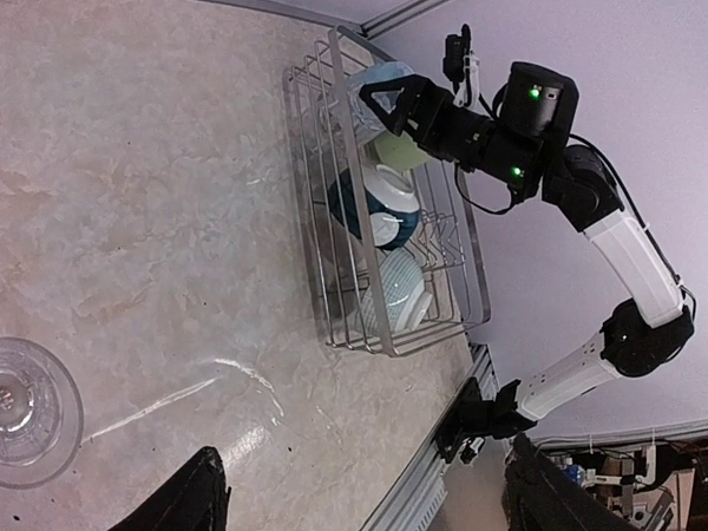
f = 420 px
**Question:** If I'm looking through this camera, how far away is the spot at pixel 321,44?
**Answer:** Its depth is about 0.613 meters.

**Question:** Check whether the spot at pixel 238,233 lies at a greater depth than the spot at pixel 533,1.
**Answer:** No.

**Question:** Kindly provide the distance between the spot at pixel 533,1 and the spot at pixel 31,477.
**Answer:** Close to 0.952 meters.

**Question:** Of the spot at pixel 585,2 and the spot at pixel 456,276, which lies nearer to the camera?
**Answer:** The spot at pixel 585,2 is nearer.

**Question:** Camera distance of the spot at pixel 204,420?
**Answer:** 0.347 meters.

